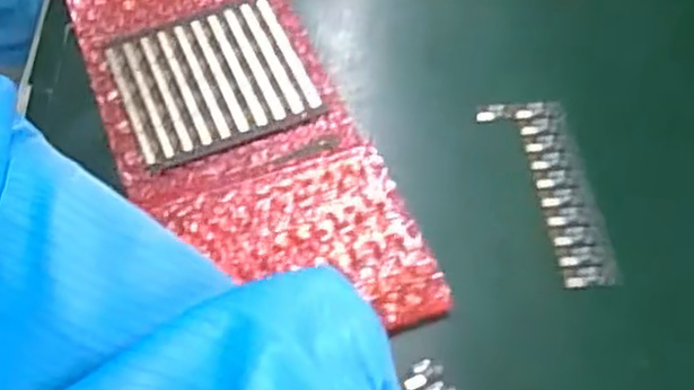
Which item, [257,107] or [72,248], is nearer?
[72,248]

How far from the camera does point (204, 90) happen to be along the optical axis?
400 mm

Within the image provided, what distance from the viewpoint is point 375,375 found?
281 mm

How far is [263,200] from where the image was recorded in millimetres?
368

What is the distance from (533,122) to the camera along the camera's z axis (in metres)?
0.410

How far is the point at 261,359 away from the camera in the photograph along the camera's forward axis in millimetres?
246

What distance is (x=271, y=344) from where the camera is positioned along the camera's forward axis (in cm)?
24.9

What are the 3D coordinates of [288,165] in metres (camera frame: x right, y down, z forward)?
(-0.029, -0.015, 0.379)

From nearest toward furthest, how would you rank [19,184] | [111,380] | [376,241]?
1. [111,380]
2. [19,184]
3. [376,241]

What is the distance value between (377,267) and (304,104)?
9.6 cm

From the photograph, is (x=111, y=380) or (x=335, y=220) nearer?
(x=111, y=380)

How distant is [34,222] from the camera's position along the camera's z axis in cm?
28.0

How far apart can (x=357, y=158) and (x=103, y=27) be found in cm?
16.4

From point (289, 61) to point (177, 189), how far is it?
0.316 ft

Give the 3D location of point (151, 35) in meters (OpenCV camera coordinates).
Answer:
(-0.108, -0.089, 0.414)

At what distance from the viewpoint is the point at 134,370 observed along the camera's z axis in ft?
0.837

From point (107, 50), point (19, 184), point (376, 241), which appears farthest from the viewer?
point (107, 50)

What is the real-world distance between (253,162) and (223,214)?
0.113 feet

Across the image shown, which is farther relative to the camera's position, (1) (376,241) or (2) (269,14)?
(2) (269,14)

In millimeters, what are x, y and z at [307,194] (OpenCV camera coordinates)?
(-19, -1, 370)

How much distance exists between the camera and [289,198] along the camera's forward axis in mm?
369

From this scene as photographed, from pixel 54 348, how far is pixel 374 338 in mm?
115

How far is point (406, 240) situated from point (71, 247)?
15.4cm
